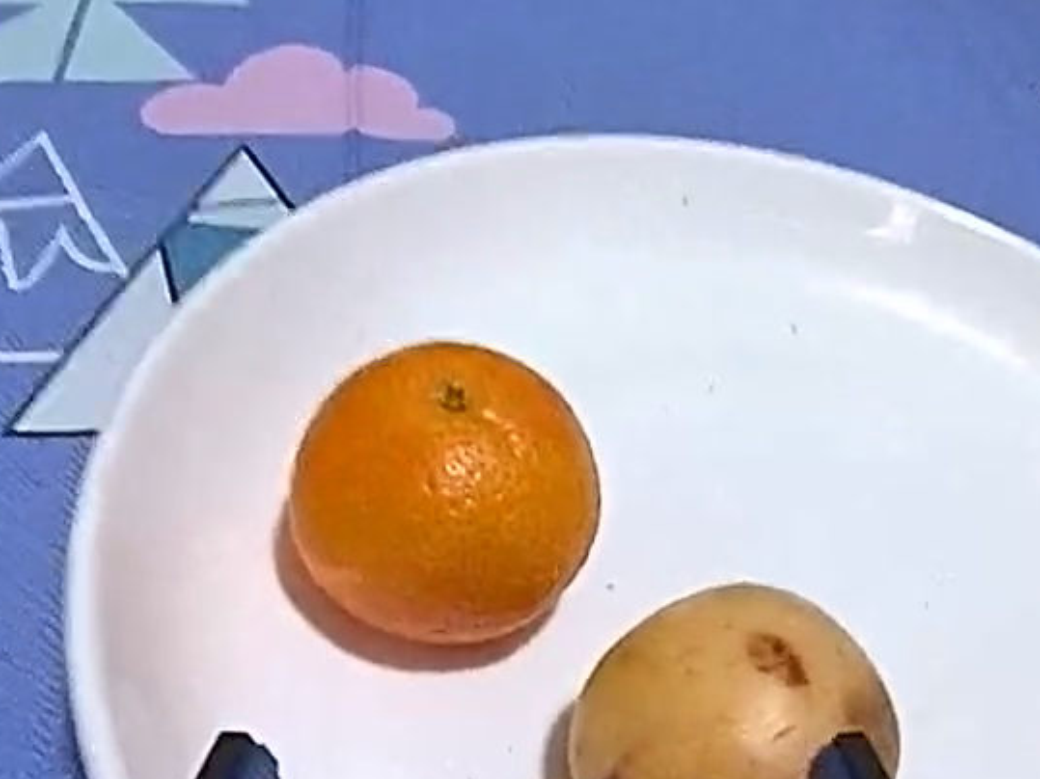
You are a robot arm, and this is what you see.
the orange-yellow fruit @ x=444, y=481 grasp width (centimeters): 4.5
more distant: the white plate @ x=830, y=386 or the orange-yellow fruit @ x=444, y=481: white plate
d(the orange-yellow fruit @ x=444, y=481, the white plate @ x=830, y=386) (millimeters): 122
